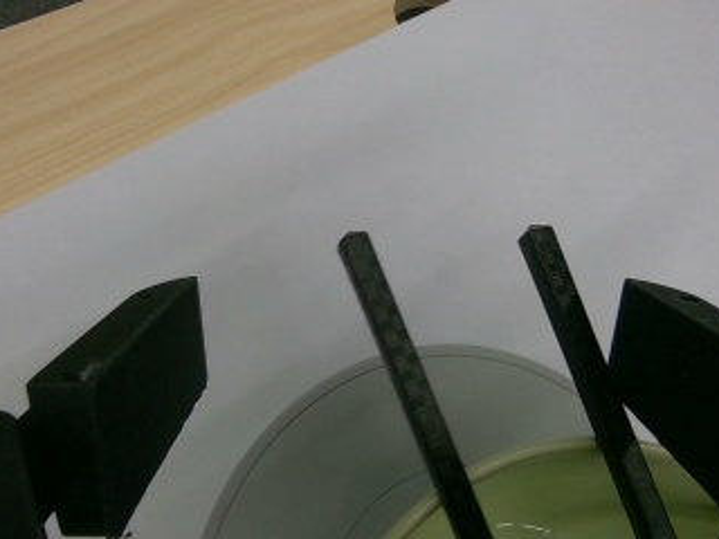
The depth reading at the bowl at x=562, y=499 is 4.8 inches.
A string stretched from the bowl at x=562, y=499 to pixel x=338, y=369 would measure 3.0 inches.
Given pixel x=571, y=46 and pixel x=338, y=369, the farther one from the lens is pixel x=571, y=46.
